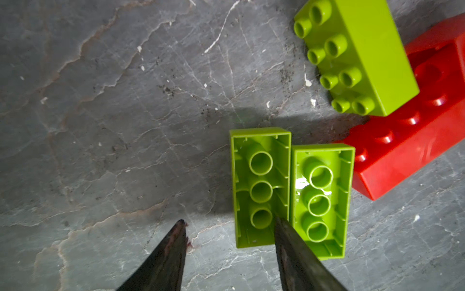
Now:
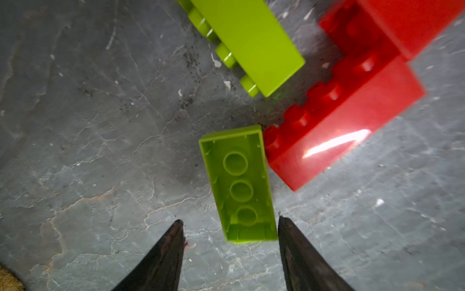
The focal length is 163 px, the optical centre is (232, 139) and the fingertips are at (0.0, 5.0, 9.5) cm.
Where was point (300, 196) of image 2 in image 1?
[356, 212]
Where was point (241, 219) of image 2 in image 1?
[311, 235]
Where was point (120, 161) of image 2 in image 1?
[183, 169]
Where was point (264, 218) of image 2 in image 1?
[334, 235]
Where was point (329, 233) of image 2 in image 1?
[375, 249]
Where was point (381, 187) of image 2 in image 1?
[419, 204]
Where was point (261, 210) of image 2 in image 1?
[333, 226]
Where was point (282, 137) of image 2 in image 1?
[367, 152]
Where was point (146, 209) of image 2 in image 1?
[198, 226]
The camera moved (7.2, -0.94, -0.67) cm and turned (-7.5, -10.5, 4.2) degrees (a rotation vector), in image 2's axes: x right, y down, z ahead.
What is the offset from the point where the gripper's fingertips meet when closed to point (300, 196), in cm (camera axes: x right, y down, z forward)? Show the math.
Same point in image 1: (356, 212)
Lens distortion: small
Corrected for the turn = (356, 212) rotated by (7.5, 10.5, -4.2) degrees = (408, 187)
Disparity in x = 408 - 300 = 108 px
Pixels from centre = 408 - 232 = 176 px
Depth = (focal length · move right - pixels from centre · move ahead) / disparity = (163 · 7.2 - 176 · (-0.67)) / 108 = (1173.6 - (-117.92)) / 108 = 1291.52 / 108 = 12.0 cm
Right of the camera ≈ 5.0 cm
Down from the camera ≈ 3.9 cm
From the fingertips = (right, down, depth) - fingertips = (5.0, 3.9, 12.0) - (0.0, 5.0, 9.5) = (5.0, -1.1, 2.5) cm
Between the fingers? no
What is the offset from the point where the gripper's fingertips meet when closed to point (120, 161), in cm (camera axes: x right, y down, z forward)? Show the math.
Same point in image 1: (183, 169)
Lens distortion: small
Corrected for the turn = (183, 169) rotated by (7.5, 10.5, -4.2) degrees = (216, 149)
Disparity in x = 216 - 120 = 96 px
Pixels from centre = 216 - 232 = -16 px
Depth = (focal length · move right - pixels from centre · move ahead) / disparity = (163 · 7.2 - (-16) · (-0.67)) / 96 = (1173.6 - 10.72) / 96 = 1162.88 / 96 = 12.1 cm
Right of the camera = (x - centre x) · depth / focal length = (120 - 232) · 12.1 / 163 = -8.3 cm
Down from the camera = (y - centre y) · depth / focal length = (161 - 139) · 12.1 / 163 = 1.6 cm
From the fingertips = (right, down, depth) - fingertips = (-8.3, 1.6, 12.1) - (0.0, 5.0, 9.5) = (-8.3, -3.4, 2.6) cm
Between the fingers? no
